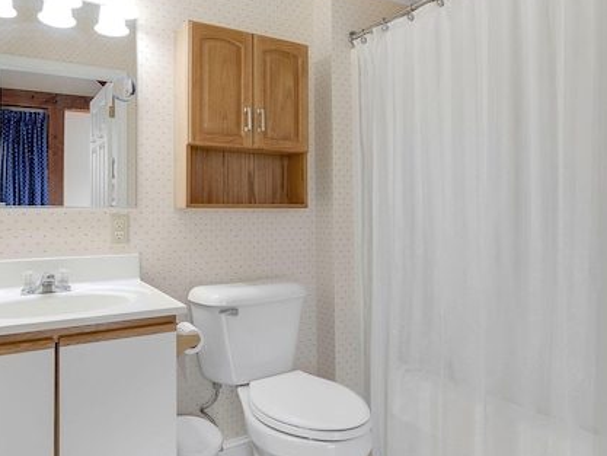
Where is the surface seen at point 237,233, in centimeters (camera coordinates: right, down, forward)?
(-31, 3, 212)

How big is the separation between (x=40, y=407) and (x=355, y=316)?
1445 mm

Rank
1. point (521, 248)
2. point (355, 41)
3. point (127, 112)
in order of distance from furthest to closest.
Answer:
point (355, 41) → point (127, 112) → point (521, 248)

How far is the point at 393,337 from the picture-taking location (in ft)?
6.60

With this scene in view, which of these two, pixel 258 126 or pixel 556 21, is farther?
pixel 258 126

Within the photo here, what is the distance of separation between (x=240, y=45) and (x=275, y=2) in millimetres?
451

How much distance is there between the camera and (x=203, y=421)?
179cm

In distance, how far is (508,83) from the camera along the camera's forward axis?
1564mm

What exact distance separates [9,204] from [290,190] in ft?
3.91

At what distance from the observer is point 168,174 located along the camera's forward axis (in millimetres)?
1933

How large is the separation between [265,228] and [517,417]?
4.09 ft

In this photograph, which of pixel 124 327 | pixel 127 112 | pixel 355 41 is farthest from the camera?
pixel 355 41

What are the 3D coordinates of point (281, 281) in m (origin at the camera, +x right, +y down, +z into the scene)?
(-0.10, 0.24, 2.11)

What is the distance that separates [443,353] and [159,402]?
1.07 metres

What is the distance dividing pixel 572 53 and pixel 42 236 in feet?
6.13

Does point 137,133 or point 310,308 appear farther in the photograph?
point 310,308

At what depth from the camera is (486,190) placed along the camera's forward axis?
1.64m

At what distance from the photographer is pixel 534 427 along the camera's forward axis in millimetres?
1528

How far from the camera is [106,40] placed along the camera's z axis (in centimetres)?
179

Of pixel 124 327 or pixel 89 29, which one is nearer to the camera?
pixel 124 327

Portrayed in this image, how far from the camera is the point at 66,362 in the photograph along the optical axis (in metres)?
1.20

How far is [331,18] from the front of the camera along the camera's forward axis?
87.1 inches

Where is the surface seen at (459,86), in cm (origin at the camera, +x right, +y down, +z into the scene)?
(57, -53, 175)
